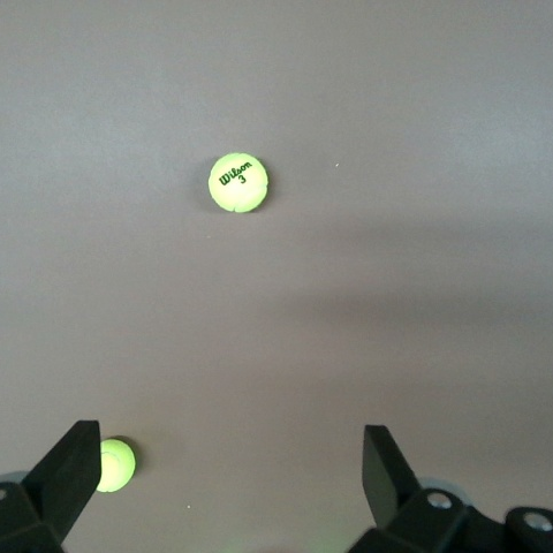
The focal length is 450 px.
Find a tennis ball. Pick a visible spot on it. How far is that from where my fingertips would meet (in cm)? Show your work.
Where the fingertips would meet: pixel (232, 450), depth ≈ 16.4 cm
Tennis ball: pixel (237, 181), depth ≈ 49.6 cm
Ahead = object depth - fingertip depth = 49.6 - 16.4 = 33.2 cm
Right of the fingertips ≈ -1.5 cm
Down from the fingertips ≈ -17.3 cm
Total distance = √(ahead² + right² + down²) = √(33.2² + (-1.5)² + (-17.3)²) = 37.5 cm
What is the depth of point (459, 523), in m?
0.097
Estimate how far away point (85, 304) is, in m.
0.593
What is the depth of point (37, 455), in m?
0.644
